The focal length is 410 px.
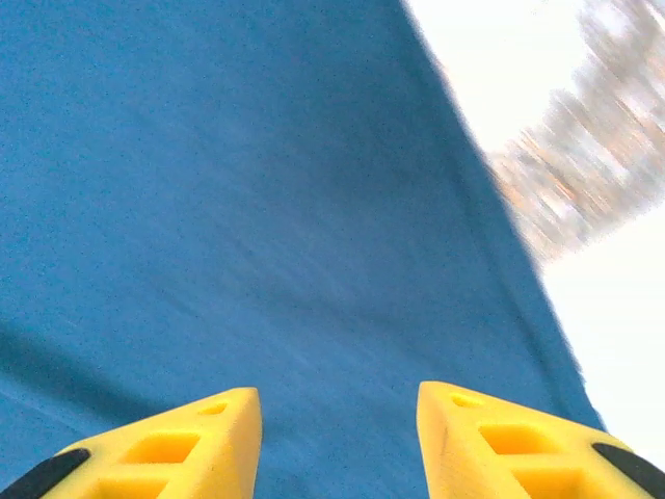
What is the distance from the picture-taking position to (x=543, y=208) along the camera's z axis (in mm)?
133

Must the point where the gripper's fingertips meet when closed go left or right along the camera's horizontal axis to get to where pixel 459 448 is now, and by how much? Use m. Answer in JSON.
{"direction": "right", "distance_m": 0.019}

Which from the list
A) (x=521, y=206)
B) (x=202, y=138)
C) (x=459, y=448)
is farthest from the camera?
(x=202, y=138)

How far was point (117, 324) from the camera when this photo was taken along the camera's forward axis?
0.601 ft

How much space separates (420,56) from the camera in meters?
0.136

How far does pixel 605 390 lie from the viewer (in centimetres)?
13.5

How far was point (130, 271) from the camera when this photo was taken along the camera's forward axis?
0.583 feet

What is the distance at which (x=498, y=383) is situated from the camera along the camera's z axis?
0.144 m

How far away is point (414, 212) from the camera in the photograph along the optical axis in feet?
0.470

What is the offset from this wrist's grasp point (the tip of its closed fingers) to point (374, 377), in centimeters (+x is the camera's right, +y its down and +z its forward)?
(1.5, 1.4, 6.2)

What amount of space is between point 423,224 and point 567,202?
46mm

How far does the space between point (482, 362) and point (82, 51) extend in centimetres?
20.3

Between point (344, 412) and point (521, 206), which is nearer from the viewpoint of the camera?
point (521, 206)

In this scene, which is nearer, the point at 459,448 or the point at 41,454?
the point at 459,448

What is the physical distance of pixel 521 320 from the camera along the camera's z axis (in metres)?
0.139

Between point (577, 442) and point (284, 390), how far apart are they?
12.2 cm

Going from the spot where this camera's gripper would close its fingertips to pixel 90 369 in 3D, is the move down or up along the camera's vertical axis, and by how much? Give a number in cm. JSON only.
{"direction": "down", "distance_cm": 2.1}

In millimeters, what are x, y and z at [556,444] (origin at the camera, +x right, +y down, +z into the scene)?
(35, 31, 63)

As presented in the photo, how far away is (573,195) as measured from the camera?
130 mm

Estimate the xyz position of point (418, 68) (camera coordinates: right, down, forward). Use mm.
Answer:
(28, -61, 136)

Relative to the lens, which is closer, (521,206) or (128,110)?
(521,206)

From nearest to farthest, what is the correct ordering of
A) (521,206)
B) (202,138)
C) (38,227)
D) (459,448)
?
1. (459,448)
2. (521,206)
3. (202,138)
4. (38,227)

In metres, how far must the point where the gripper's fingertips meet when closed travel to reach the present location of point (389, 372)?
0.065

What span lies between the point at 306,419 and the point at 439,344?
2.49 inches

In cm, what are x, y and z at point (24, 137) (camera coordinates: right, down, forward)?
(-14.1, -5.1, 18.3)

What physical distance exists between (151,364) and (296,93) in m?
0.133
